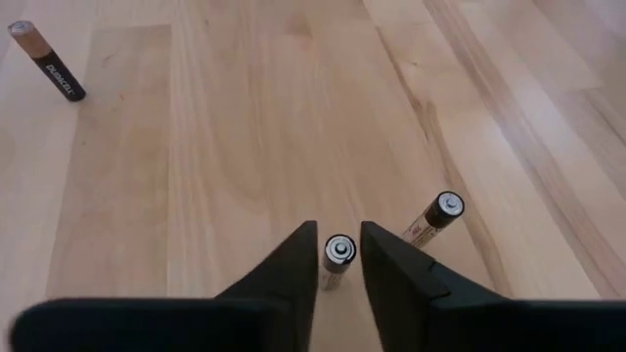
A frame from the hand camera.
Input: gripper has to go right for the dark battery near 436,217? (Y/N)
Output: Y.
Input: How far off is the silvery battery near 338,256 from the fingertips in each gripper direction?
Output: 0.00 m left; 0.00 m down; 0.01 m back.
